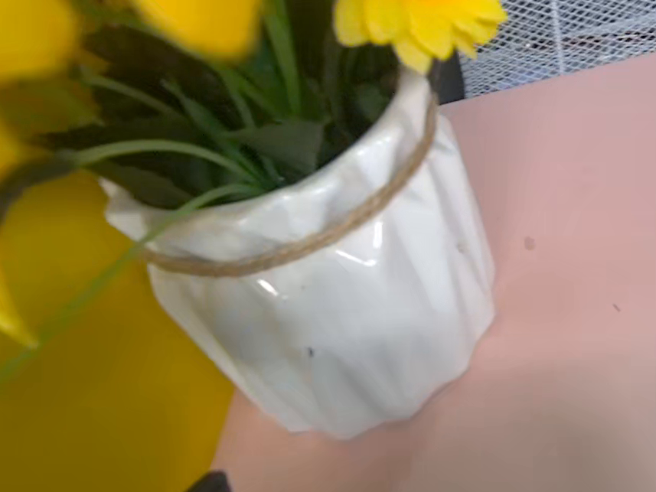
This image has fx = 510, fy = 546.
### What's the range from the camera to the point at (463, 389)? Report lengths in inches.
I'd estimate 5.9 inches.

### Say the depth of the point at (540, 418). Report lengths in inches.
5.3 inches or so.

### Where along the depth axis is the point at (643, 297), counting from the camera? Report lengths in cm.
14.2 centimeters or so.

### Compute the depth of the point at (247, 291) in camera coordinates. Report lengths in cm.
I'd estimate 12.6 centimeters.

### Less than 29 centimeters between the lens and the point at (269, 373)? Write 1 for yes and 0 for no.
1

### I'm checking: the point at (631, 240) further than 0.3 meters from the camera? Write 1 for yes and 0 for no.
0

